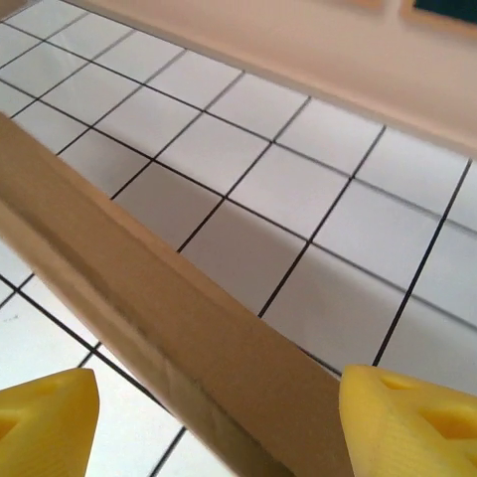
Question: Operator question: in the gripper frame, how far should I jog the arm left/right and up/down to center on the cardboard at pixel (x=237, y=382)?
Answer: Shift 0.008 meters to the right and 0.043 meters down.

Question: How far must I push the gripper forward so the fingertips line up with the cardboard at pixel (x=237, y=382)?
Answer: Roughly 0.044 meters ahead of the tips.

